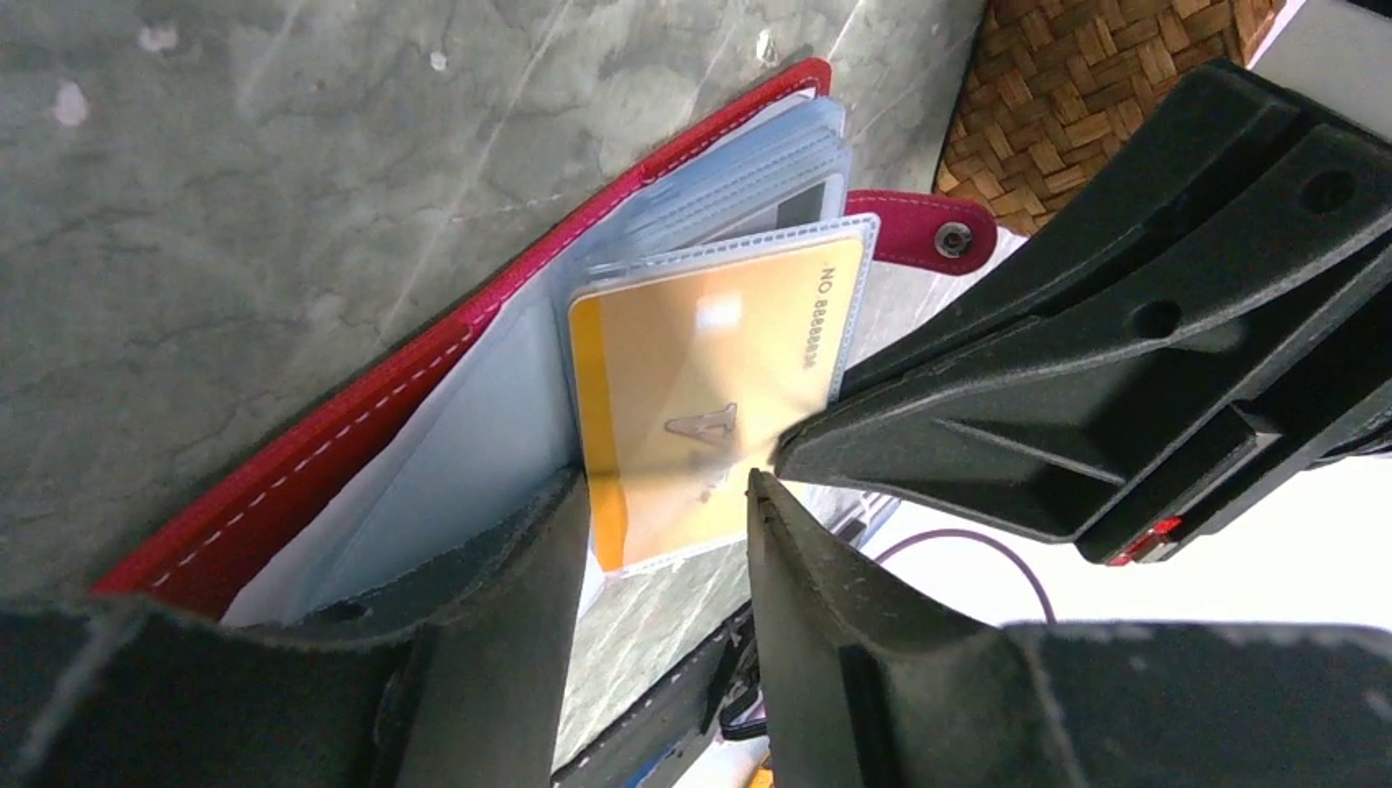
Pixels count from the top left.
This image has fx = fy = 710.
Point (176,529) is 0.0cm above the table.
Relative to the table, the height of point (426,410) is 0.0cm.
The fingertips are 1.8cm off the table.
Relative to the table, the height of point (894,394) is 4.8cm.
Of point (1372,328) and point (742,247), point (742,247) is lower.
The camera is 7.5cm above the table.
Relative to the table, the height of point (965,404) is 6.1cm.
